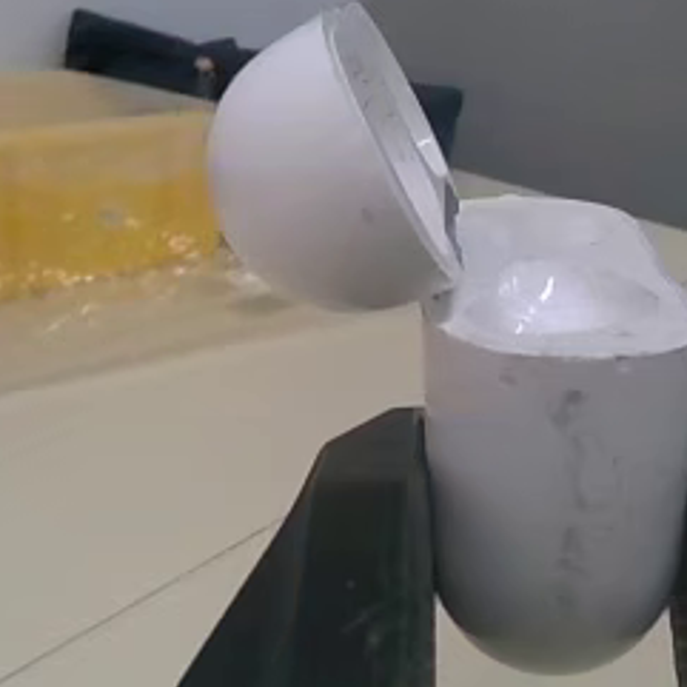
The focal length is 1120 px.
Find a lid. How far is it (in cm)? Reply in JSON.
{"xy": [334, 203], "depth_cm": 7.4}
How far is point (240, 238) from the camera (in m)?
0.078
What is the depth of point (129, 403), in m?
0.439
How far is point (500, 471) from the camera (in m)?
0.077
